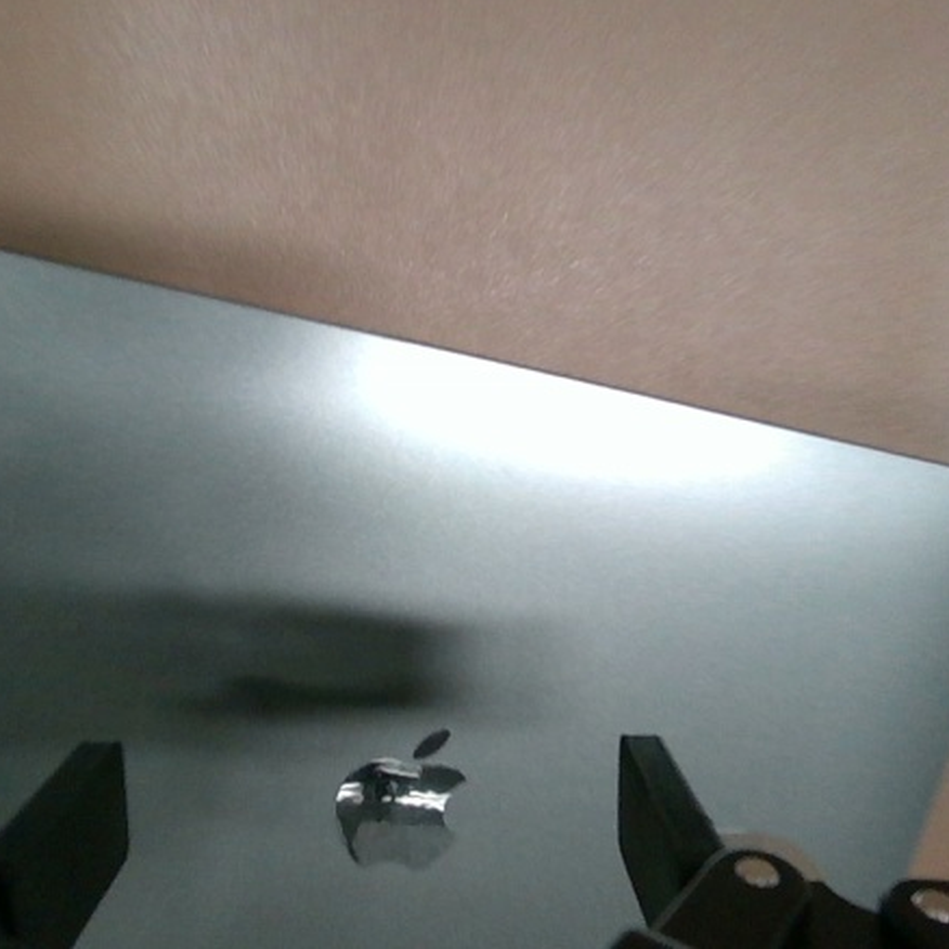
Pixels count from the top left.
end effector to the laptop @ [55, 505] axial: 1.2 cm
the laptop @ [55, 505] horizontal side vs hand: left
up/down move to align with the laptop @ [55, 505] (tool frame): 4.8 cm up
